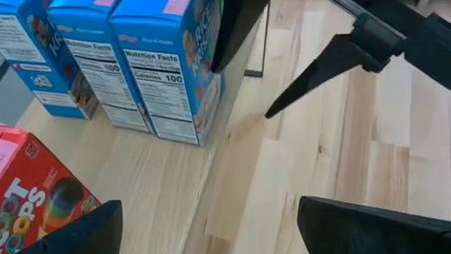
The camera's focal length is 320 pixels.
The photo places the blue cereal box seen at (7, 5) at a depth of 20.6 centimeters.
To grasp the blue cereal box seen at (7, 5), the jaws have to slide left.
The gripper's vertical error to the blue cereal box seen at (7, 5), expressed in its own frame, is 7.7 centimeters up.
